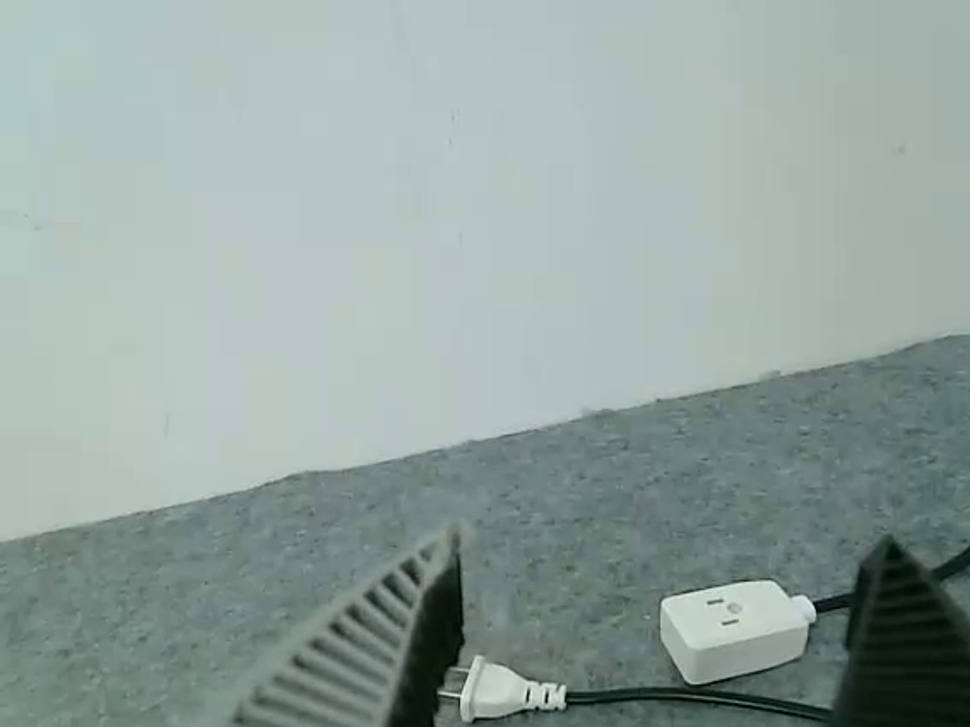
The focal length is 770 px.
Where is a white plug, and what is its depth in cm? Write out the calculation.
Pixel: (727, 632)
Edges: (664, 644), (815, 614)
Size in the image = √((815 - 664)² + (644 - 614)²) = 154 px
True size ≈ 6.0 cm
Depth = focal length · true size / size in the image = 770 · 6.0 / 154 = 30.0 cm
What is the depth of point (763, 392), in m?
0.495
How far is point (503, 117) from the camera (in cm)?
41.9
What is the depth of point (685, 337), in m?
0.489
